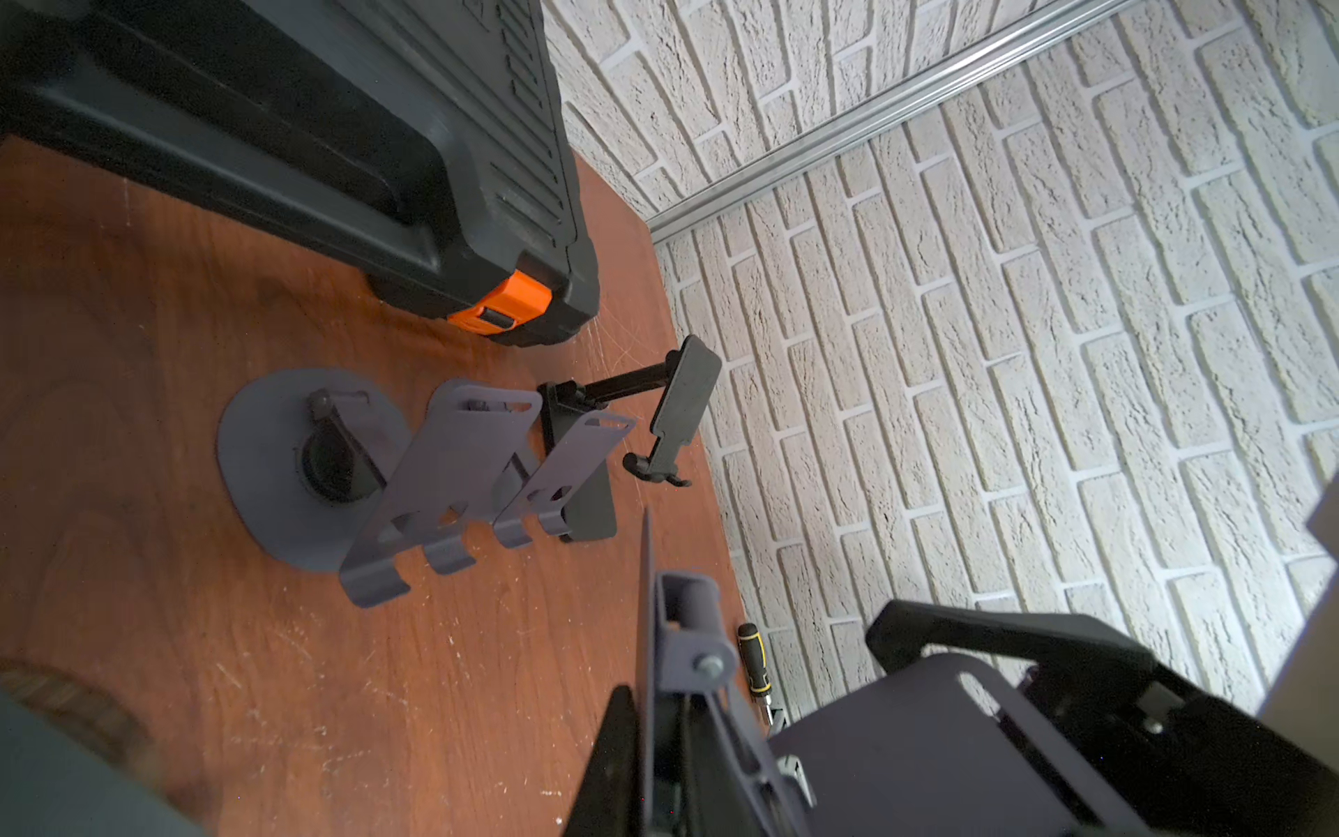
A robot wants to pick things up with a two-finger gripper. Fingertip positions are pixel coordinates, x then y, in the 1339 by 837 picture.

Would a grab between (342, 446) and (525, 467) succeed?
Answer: Yes

